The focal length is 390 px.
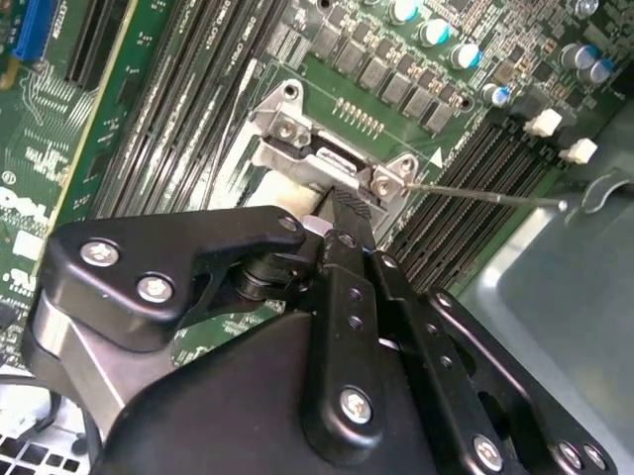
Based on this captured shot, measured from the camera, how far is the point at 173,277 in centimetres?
7.5

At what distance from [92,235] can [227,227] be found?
0.03 meters

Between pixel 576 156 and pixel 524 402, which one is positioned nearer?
pixel 524 402

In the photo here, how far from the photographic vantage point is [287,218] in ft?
0.40

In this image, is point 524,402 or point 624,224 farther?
point 624,224

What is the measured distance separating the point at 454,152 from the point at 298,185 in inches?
2.65

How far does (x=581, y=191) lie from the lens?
0.16 metres

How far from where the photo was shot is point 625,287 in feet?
0.43

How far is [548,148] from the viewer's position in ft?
0.50

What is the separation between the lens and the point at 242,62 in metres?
0.14

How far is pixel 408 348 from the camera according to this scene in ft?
0.30

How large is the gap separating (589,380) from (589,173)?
0.09 m

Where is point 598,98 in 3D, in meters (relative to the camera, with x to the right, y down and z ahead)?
(0.116, -0.056, 0.159)

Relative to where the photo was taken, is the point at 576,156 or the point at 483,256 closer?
the point at 576,156

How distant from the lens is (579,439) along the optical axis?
3.47 inches

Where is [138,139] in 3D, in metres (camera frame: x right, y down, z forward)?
(-0.070, -0.038, 0.154)

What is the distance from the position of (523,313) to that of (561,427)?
0.264 feet
